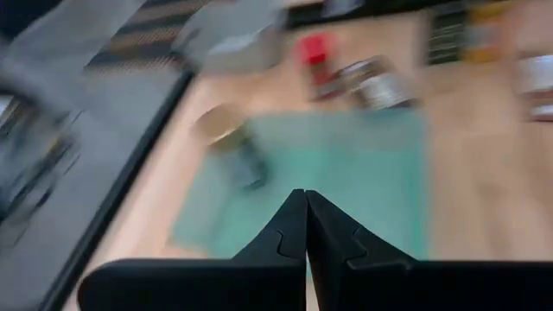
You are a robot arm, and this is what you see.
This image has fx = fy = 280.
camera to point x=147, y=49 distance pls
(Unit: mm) Approx. 2682 millimeters.
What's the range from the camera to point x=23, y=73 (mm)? Approx. 3154 millimeters.
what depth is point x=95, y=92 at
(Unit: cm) Approx. 249.1 centimeters.
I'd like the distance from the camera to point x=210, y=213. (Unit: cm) Approx. 38.1 centimeters.
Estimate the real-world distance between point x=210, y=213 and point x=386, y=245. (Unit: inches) Approx. 13.5 inches.
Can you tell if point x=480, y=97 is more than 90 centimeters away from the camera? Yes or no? No.
